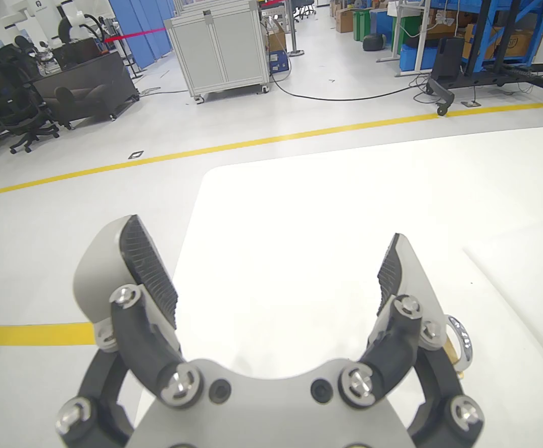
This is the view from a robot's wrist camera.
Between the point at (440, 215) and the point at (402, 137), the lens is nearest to the point at (440, 215).
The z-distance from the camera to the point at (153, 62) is 5.18 meters.
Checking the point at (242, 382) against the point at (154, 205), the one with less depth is the point at (242, 382).
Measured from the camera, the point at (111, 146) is 2.41 meters away.
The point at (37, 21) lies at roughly 2.56 meters from the camera.
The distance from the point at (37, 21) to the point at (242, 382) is 4.44 meters.
